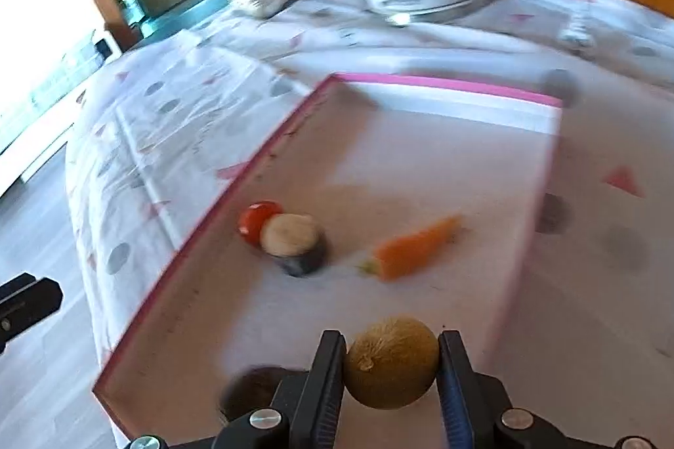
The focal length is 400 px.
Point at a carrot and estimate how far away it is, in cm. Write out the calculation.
Pixel: (403, 254)
Endpoints: (363, 271), (455, 234)
Size in the image = √((455 - 363)² + (271 - 234)²) = 99 px
Actual size ≈ 5.6 cm
Distance = focal length × actual size / size in the image = 400 × 5.6 / 99 = 22.6 cm
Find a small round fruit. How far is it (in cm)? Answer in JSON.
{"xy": [392, 361], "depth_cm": 10.3}
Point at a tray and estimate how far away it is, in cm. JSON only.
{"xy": [378, 157], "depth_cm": 28.2}
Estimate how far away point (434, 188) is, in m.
0.254
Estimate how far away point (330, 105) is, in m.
0.322
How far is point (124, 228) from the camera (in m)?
0.310
